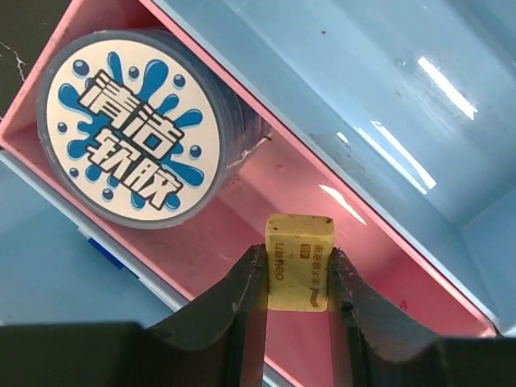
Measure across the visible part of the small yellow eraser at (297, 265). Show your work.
Real size ≈ 3.2 cm
Endpoints: (296, 309), (300, 214)
Apparent size = √((300 − 296)² + (309 − 214)²) = 95 px
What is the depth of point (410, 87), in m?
0.185
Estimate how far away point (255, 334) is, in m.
0.090
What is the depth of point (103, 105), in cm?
13.1
